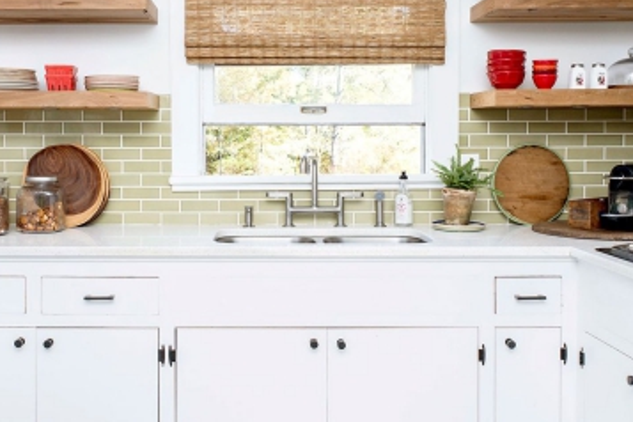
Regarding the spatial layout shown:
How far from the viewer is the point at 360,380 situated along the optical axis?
2512 mm

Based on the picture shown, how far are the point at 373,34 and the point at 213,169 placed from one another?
0.87 meters

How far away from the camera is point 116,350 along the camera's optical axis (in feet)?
8.26

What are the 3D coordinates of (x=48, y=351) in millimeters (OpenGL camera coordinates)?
(-881, -462, -2514)

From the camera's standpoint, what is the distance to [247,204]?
315 centimetres

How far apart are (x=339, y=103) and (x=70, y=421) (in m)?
1.60

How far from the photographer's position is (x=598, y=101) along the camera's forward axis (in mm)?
2799

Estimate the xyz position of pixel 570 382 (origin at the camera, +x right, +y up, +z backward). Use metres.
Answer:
(0.84, -0.57, -2.52)

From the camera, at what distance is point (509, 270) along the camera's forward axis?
2505 millimetres

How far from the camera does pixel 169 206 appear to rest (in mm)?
3143

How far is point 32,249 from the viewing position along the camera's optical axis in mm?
2483

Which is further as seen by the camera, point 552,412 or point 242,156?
point 242,156

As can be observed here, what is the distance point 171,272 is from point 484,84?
4.98 ft

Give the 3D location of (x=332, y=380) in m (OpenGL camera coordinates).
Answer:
(0.05, -0.56, -2.51)

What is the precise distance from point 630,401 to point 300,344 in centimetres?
101

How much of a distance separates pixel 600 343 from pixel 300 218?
131 cm

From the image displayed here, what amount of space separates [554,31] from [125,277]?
197cm

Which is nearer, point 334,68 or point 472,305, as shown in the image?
point 472,305

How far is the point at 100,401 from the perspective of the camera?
8.27 feet

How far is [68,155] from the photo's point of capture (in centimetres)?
308
